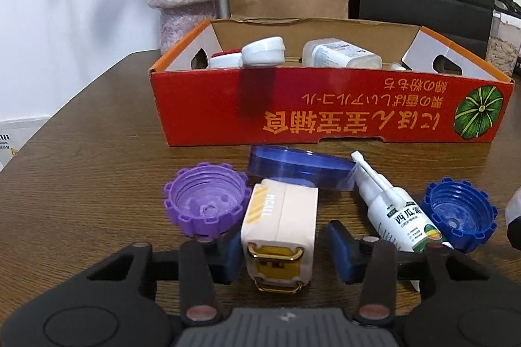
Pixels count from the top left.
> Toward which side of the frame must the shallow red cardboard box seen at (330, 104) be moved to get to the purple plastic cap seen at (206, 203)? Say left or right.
Left
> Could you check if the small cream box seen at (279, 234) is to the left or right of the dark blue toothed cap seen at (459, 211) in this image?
Left
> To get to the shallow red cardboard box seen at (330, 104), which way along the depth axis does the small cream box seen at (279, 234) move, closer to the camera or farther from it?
Farther
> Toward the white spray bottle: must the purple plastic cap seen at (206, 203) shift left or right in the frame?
Right
